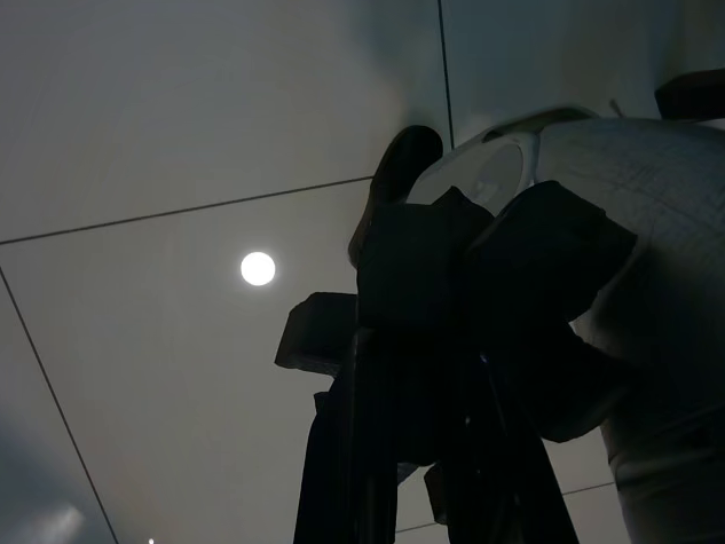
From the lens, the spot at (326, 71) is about 0.548m away.
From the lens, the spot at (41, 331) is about 0.609m away.
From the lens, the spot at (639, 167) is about 0.144m away.
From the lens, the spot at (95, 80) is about 0.530m away.
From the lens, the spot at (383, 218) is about 0.110m away.
